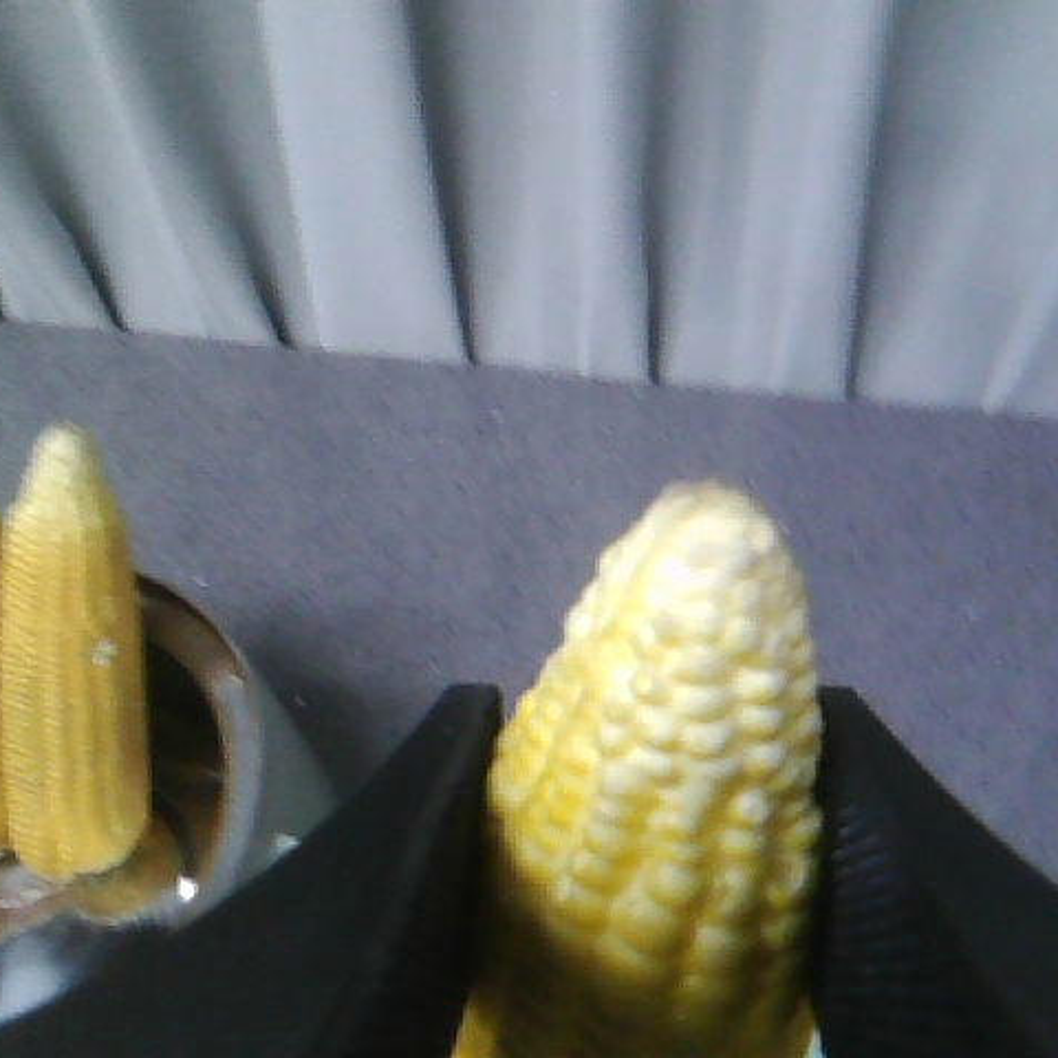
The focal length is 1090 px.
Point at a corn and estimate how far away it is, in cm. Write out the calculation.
Location: (69, 607)
Opposite edges: (62, 426), (79, 873)
Apparent span = sqrt((79 - 62)**2 + (873 - 426)**2) = 447 px
Actual span ~ 17.3 cm
Distance from the camera = focal length * actual span / apparent span = 1090 * 17.3 / 447 = 42.2 cm
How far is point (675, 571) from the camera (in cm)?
9.8
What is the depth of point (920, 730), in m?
0.549
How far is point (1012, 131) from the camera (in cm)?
56.6
